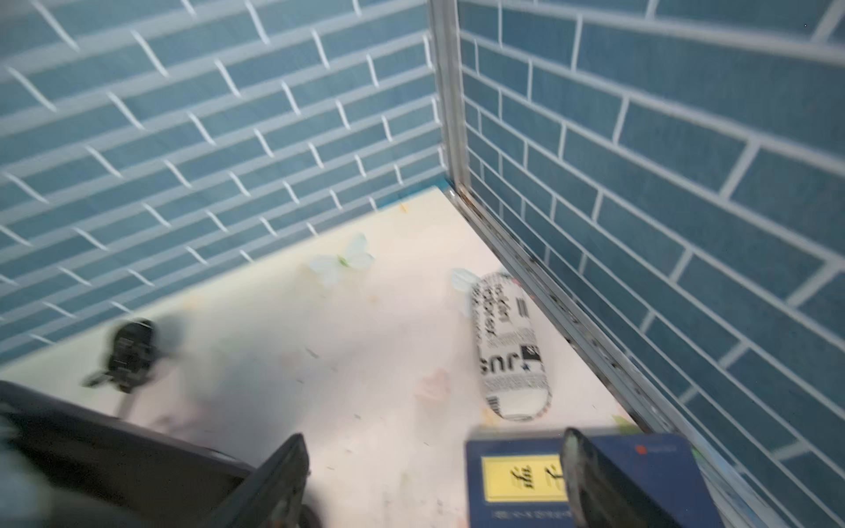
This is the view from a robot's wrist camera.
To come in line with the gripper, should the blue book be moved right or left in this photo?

Left

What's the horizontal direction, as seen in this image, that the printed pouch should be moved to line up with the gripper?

Left

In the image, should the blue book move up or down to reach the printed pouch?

Up

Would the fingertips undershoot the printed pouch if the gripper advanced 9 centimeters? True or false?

True

